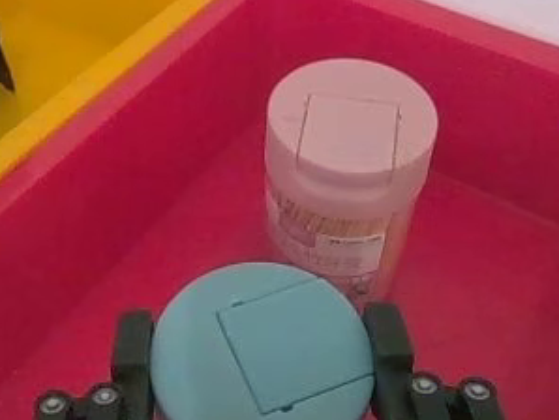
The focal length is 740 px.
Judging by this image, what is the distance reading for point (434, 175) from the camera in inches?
12.02

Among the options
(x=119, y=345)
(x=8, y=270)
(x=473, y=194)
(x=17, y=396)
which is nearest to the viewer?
(x=119, y=345)

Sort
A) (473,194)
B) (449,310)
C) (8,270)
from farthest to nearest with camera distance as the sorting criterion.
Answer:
1. (473,194)
2. (449,310)
3. (8,270)

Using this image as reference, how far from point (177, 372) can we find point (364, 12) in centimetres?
17.1

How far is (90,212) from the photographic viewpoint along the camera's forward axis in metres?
0.241

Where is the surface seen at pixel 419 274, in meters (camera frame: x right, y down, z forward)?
(0.051, 0.024, 0.277)

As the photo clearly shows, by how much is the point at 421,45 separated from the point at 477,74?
2.3cm

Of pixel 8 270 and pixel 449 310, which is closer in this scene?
pixel 8 270

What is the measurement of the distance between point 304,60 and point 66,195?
12.3cm

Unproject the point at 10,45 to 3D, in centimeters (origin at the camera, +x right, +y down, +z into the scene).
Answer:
(-13.2, -8.0, 35.0)

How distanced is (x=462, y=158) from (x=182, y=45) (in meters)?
0.119

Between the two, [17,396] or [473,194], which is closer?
[17,396]

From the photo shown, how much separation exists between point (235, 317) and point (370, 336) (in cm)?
2.9

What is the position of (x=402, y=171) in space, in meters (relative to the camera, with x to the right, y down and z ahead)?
(0.033, -0.011, 0.206)

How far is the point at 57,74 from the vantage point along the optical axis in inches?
13.28

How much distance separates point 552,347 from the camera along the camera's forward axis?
261mm

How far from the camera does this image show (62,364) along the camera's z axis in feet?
0.799

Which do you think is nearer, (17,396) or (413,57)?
(17,396)

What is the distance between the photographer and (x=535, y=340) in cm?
26.2

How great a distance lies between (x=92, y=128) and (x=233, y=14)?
0.256 ft

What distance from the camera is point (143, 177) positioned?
26.0 cm

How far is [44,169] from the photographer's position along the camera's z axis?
0.697 feet

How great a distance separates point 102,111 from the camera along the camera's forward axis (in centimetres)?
23.0
